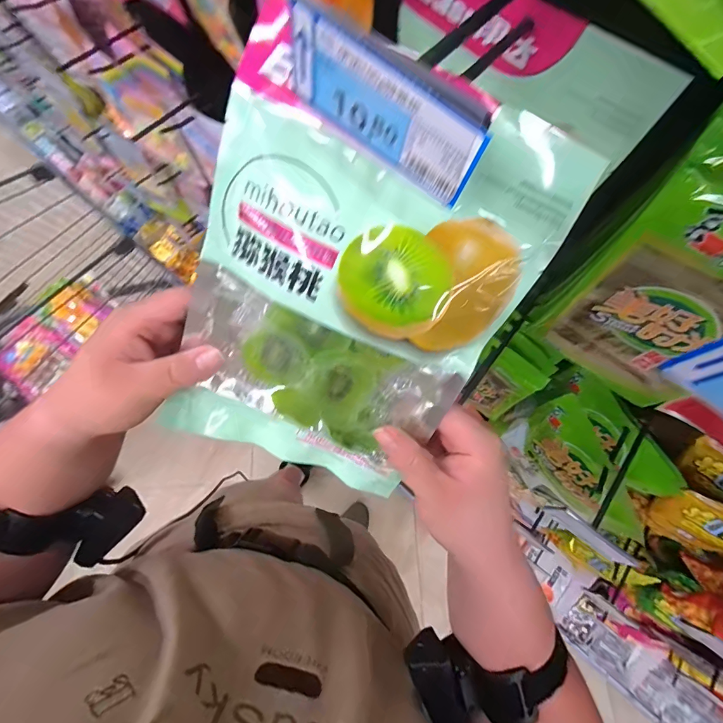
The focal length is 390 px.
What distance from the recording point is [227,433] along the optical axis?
29.1cm

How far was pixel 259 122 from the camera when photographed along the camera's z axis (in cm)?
18.3

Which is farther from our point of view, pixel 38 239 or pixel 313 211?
pixel 38 239

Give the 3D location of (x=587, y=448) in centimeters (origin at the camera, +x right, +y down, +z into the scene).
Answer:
(26.5, 10.0, 44.7)

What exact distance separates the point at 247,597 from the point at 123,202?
1672 mm

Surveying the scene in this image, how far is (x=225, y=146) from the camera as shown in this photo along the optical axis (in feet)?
0.647

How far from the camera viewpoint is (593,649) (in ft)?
3.762

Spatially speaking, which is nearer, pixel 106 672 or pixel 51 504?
pixel 106 672

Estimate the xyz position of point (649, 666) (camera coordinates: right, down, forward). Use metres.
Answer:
(0.818, 0.859, 1.104)

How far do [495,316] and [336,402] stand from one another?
0.114 metres

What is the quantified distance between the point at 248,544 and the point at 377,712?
190mm

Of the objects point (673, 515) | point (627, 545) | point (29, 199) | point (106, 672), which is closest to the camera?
point (106, 672)

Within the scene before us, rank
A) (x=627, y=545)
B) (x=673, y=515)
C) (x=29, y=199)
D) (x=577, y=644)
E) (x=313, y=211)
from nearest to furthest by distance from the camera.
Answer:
(x=313, y=211) → (x=673, y=515) → (x=627, y=545) → (x=29, y=199) → (x=577, y=644)

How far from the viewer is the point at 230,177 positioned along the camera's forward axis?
0.205 m

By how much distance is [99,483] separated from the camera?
32.7 cm

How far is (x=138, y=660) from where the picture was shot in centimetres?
23.8

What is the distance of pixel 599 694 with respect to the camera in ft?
4.261

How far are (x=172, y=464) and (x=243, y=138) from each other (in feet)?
5.111

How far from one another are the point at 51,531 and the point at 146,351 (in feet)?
0.566

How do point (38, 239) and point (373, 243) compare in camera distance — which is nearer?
point (373, 243)

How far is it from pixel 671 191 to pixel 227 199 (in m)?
0.247

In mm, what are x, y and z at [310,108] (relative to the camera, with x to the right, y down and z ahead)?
(-22, -109, 162)

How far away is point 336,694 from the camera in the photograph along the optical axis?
0.859 ft
